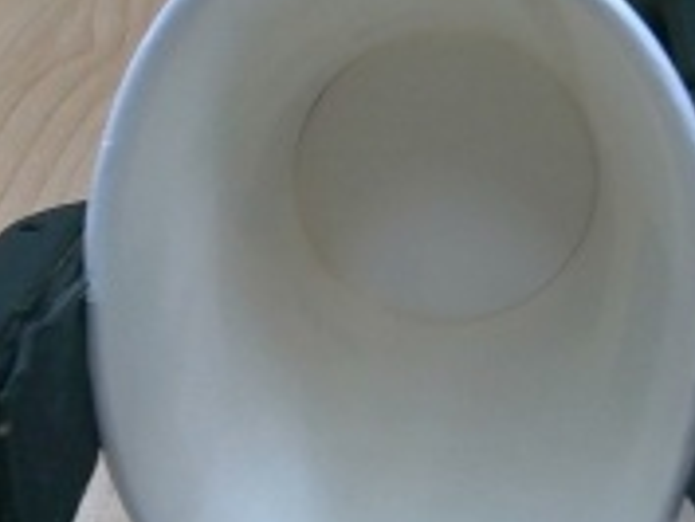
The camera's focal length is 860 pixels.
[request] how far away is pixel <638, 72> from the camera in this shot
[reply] 0.081m
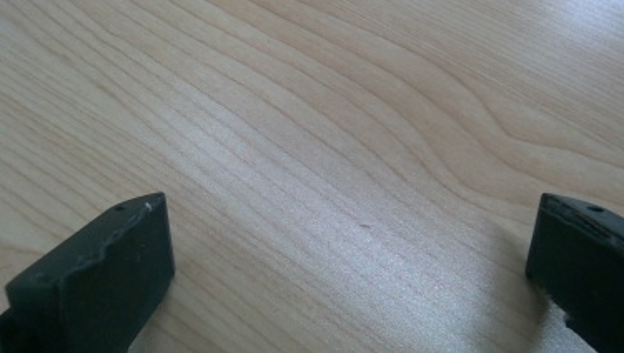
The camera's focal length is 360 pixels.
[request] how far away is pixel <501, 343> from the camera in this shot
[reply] 0.087m
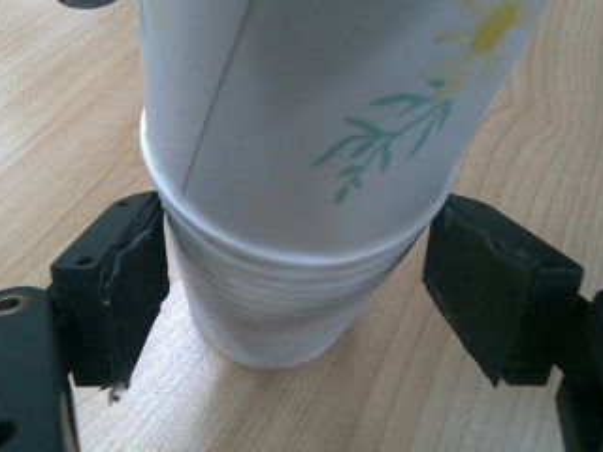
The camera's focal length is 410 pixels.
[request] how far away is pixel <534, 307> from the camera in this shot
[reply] 0.076m
